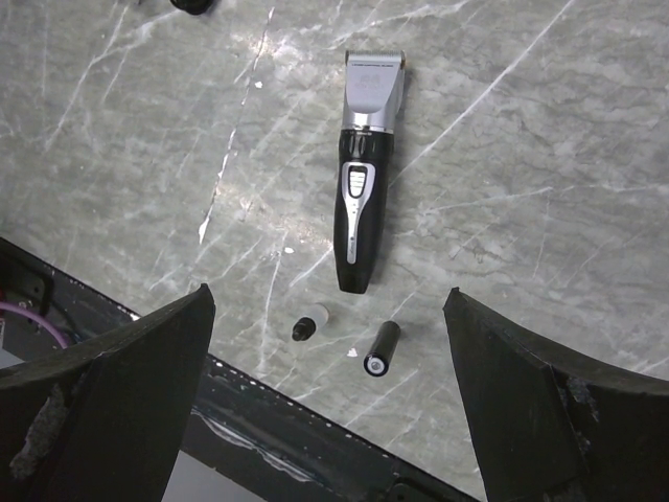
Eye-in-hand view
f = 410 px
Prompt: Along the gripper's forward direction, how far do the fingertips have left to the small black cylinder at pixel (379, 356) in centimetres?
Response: 4.6

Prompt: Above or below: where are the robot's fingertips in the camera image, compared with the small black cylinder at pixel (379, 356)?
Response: above

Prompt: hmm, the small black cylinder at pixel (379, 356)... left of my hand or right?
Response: right

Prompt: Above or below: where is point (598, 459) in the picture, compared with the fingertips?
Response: below

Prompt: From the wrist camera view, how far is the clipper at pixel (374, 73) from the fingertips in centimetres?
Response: 20.4

